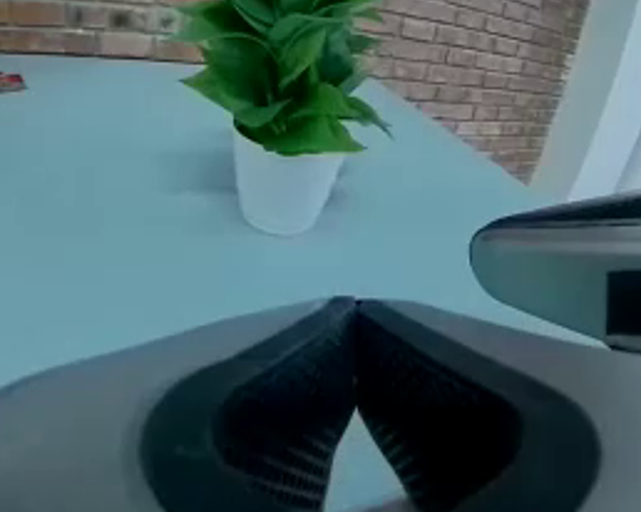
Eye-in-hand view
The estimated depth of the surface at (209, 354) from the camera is 0.086 meters.
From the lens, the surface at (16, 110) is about 0.417 meters away.
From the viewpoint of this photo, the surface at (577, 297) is 0.106 meters away.
